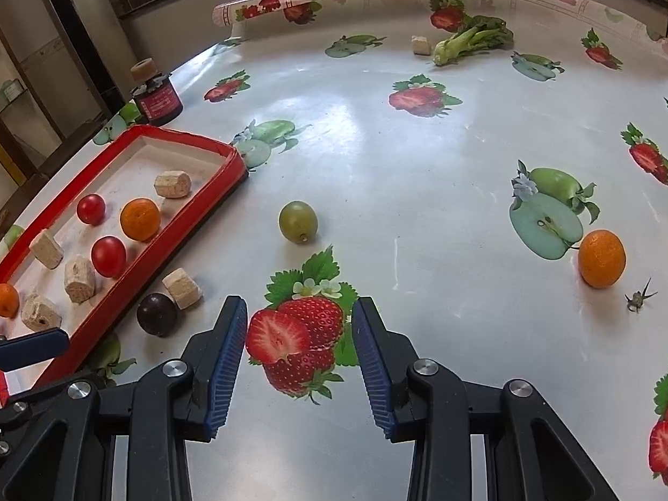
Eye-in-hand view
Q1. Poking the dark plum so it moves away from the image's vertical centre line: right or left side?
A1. right

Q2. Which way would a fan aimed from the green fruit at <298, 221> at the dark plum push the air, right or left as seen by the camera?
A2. left

